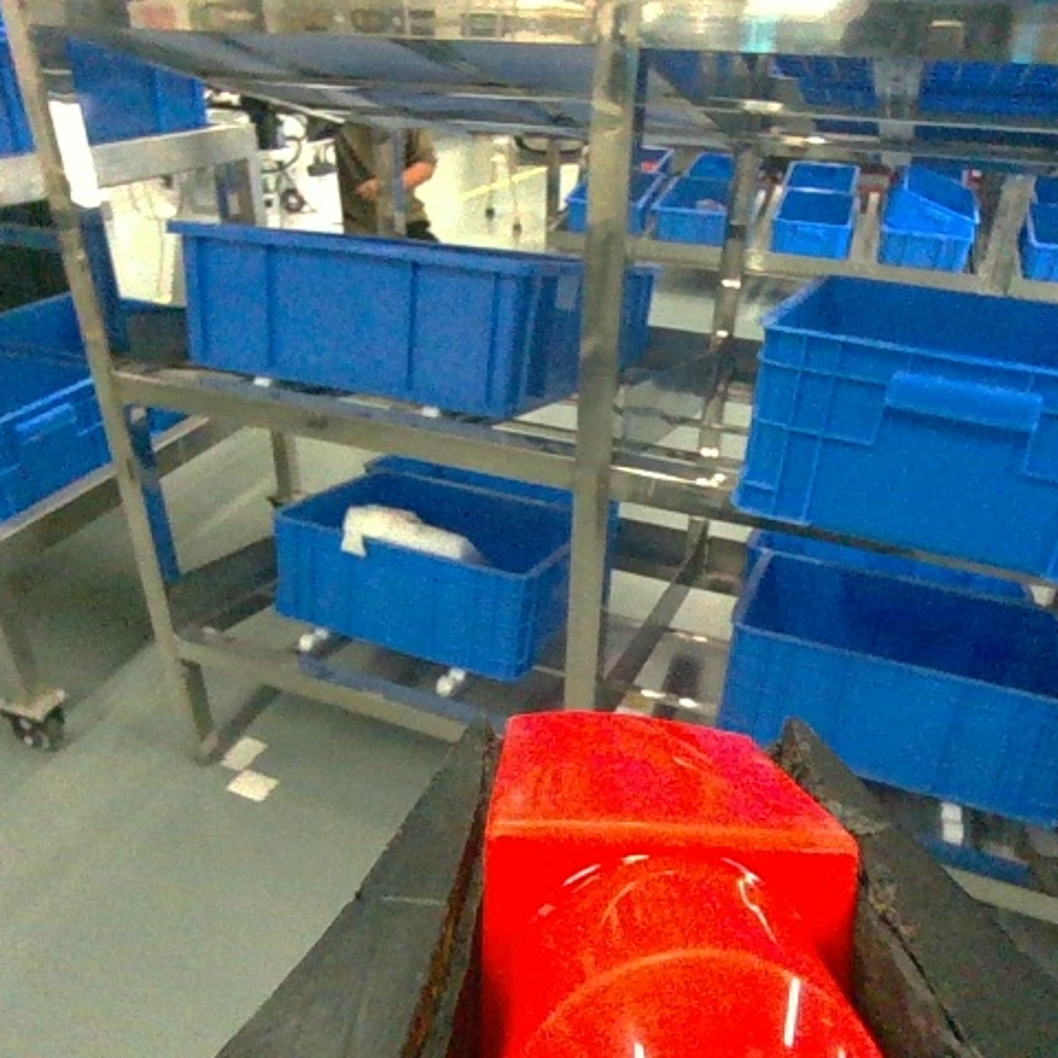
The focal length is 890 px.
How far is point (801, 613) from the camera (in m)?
1.373
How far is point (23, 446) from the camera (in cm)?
136.4
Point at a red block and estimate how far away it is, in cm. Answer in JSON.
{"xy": [660, 882], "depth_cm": 7.1}
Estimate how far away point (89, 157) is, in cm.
101.8
